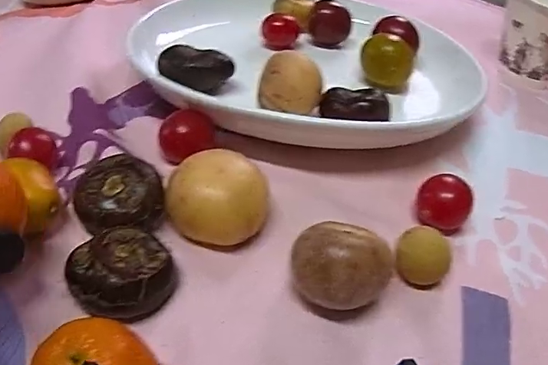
If you covered the left half of this photo with your hand, would most of the red cherry tomato at (443, 201) still be visible?
a. yes
b. no
=> a.
If this photo were placed immediately to the left of another photo, would the white plate at (447, 87) be closer to the join than to this photo's outer edge?
a. yes
b. no
=> a.
Would you be wrong to say the red cherry tomato at (443, 201) is in neither the centre nor the left of the picture?
a. yes
b. no
=> b.
If I want to set a napkin beside the paper cup at (541, 21) on the side facing the pale yellow fruit at (217, 198), which side of the paper cup at (541, 21) is that in the image, left or right?
a. right
b. left
=> b.
If this photo is mirrored horizontally, which side of the paper cup at (541, 21) will the pale yellow fruit at (217, 198) be on, left or right?
a. right
b. left
=> a.
To drag the white plate at (447, 87) toward the middle of the image, which side of it do you hold, left or right?
a. right
b. left
=> b.
